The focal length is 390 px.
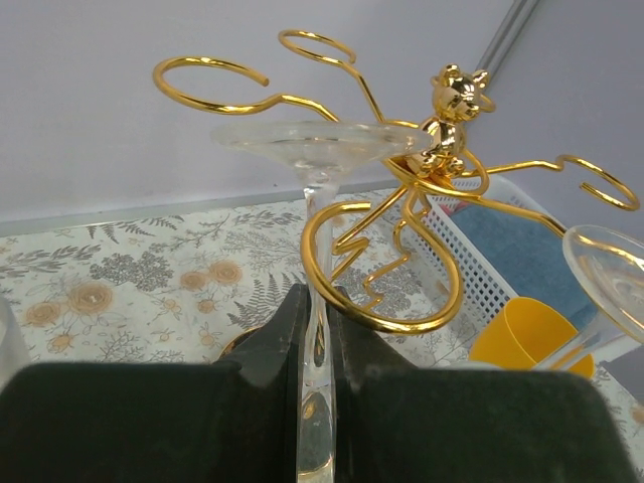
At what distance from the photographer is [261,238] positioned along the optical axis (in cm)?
54.6

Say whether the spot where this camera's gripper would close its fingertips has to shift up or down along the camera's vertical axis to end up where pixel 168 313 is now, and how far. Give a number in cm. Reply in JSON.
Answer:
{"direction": "down", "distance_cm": 5.3}

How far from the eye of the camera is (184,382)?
34mm

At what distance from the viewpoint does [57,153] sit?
0.43m

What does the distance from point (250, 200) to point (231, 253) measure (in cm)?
12.5

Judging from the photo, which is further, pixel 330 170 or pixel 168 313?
pixel 168 313

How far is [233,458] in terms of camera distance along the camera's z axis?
49 millimetres

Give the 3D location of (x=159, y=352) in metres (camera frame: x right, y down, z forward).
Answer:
(-0.162, 0.104, 0.383)

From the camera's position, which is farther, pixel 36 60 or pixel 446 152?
pixel 36 60

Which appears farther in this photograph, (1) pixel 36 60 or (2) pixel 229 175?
(2) pixel 229 175

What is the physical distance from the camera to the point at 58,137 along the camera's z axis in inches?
16.31

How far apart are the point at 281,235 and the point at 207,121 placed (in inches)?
7.15

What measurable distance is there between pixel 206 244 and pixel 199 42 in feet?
0.77

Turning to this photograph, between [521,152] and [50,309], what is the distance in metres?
0.73

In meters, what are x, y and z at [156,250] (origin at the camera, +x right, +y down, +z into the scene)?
(-0.204, 0.004, 0.473)

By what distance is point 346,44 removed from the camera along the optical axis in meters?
0.52

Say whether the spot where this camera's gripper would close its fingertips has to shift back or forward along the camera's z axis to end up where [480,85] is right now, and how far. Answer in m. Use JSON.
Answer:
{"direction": "forward", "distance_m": 0.029}

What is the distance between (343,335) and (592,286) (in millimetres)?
97

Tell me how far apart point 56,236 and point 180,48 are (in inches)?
9.93

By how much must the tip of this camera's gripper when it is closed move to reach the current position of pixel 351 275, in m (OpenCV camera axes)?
(0.042, 0.021, 0.402)

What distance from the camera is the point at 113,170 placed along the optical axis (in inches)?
18.78

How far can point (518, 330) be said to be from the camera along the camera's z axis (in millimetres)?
368

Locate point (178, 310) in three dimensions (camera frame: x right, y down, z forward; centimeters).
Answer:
(-15.8, 6.9, 42.3)

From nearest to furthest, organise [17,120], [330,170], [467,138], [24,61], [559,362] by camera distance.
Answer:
[330,170]
[559,362]
[24,61]
[17,120]
[467,138]

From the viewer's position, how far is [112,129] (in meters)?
0.44

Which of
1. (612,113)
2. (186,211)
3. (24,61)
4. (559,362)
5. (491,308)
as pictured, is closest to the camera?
(559,362)

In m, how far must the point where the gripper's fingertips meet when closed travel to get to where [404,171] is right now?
0.08
